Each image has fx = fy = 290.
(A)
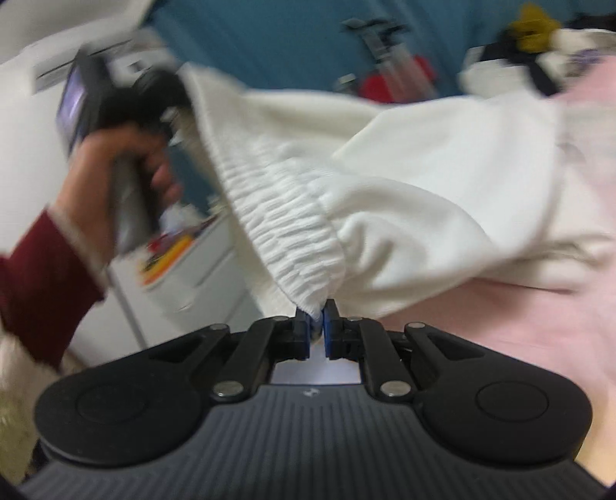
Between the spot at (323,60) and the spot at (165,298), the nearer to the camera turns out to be the spot at (165,298).
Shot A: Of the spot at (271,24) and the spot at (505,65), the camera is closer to the spot at (505,65).
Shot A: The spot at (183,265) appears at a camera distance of 1.2 m.
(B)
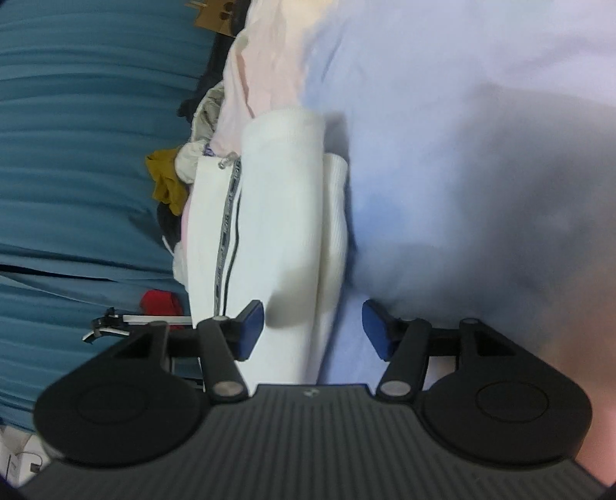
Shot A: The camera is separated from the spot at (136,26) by 1.5 m.
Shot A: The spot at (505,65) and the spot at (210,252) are 1.6 m apart.
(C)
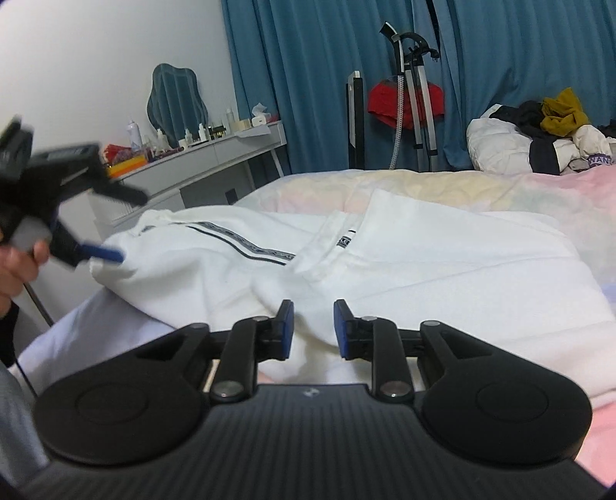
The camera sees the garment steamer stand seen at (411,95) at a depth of 1.3 m.
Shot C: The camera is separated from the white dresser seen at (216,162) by 1.5 m.
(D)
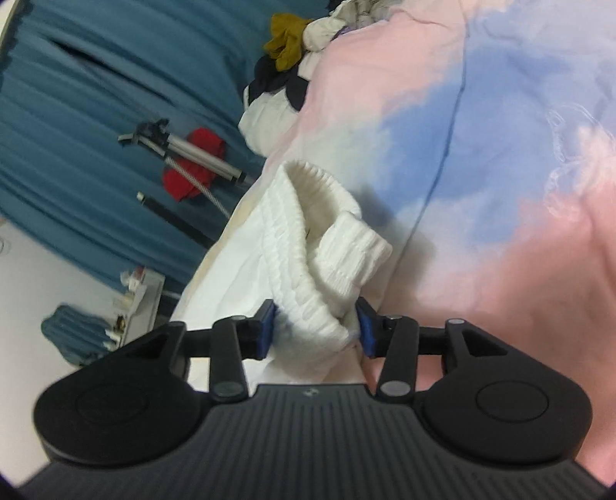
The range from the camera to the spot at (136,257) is 1.8 m.
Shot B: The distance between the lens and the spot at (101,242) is 1.2 m.
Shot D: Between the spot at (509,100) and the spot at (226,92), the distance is 1.5 m.
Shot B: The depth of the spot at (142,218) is 1.3 m.
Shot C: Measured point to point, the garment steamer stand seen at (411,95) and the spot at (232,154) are 1.0 m apart.
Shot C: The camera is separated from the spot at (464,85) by 1.2 m.
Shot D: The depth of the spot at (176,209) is 1.6 m.
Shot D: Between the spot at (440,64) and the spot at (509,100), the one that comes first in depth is the spot at (509,100).
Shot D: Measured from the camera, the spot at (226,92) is 1.3 m away.
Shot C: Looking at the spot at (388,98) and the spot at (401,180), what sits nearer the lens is the spot at (401,180).
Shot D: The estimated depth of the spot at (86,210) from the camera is 1.5 m.
